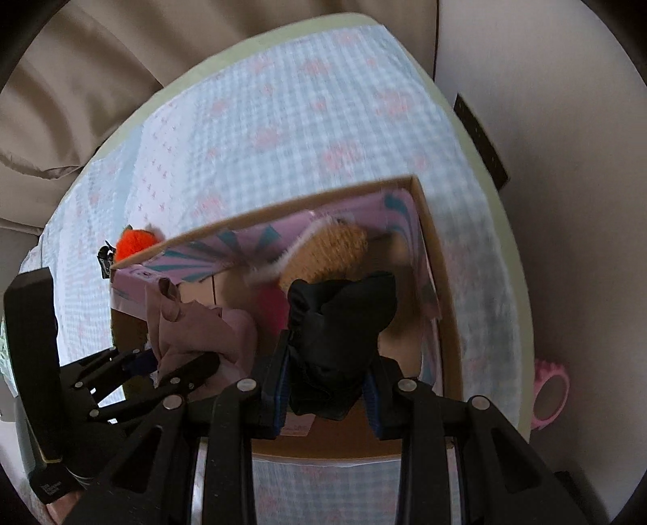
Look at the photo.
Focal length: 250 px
> The point at (370, 79) is how far from the point at (485, 377) (cm)?
approximately 41.8 cm
> Say the depth of the point at (329, 316). (in cm)
approximately 9.9 cm
> How much distance separates the camera from the point at (485, 377) (cm)?
approximately 19.9 cm
> Tell me the distance from the camera to the point at (370, 79). (in cm)
approximately 28.6 cm
> Does the point at (168, 408) lie farther from the camera than the point at (267, 292)? Return a boolean.
false
> What's the depth of the point at (273, 254) in this frame (cm)?
approximately 23.1 cm
